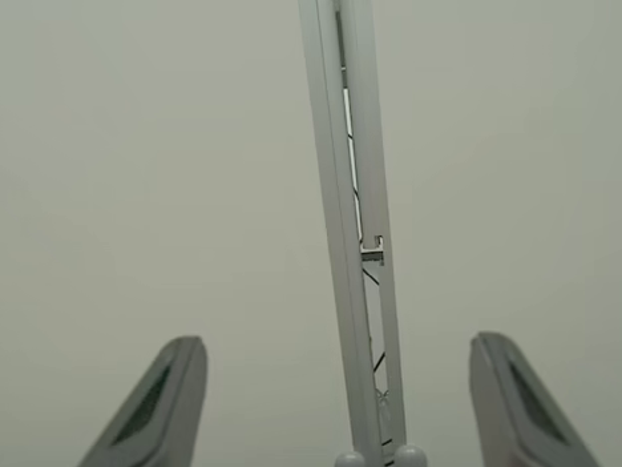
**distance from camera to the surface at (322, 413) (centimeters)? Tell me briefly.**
Depth: 74.5 cm.

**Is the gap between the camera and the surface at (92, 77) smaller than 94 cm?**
Yes.

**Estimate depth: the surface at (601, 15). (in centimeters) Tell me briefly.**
62.4 cm, roughly.

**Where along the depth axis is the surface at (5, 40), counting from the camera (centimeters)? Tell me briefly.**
Roughly 71.0 cm from the viewpoint.

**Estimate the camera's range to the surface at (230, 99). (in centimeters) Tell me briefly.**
Estimated at 69.0 cm.

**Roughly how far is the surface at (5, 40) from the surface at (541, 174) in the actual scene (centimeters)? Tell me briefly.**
Best guess: 58.0 cm.

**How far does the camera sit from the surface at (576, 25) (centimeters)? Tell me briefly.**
The surface at (576, 25) sits about 62.9 cm away.

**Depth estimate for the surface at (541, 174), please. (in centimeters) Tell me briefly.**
Approximately 66.3 cm.

